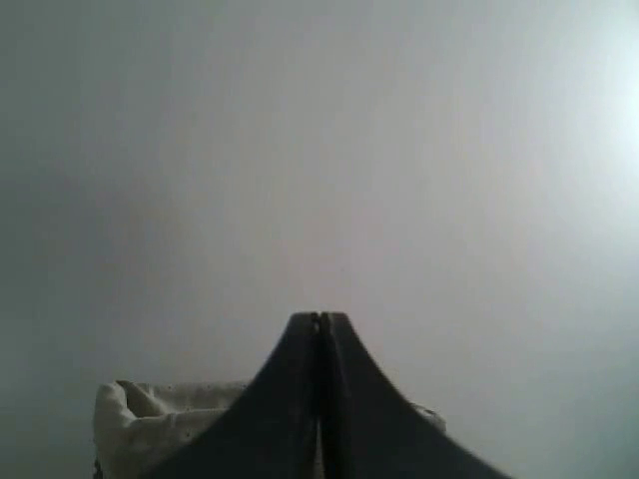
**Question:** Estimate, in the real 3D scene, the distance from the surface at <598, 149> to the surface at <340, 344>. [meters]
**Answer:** Close to 1.11 m.

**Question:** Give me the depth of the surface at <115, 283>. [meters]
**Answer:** It's roughly 0.66 m from the lens.

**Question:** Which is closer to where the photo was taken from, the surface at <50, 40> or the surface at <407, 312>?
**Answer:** It looks like the surface at <50, 40> is nearer.

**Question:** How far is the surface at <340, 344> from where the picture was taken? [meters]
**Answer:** Somewhere near 0.10 m.

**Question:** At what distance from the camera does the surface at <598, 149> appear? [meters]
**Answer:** Looks like 1.03 m.

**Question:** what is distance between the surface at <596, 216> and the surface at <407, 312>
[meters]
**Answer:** That's roughly 0.49 m.

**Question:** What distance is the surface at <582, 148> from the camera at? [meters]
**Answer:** Approximately 1.01 m.

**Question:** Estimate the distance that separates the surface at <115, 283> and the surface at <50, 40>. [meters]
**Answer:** That's roughly 0.33 m.

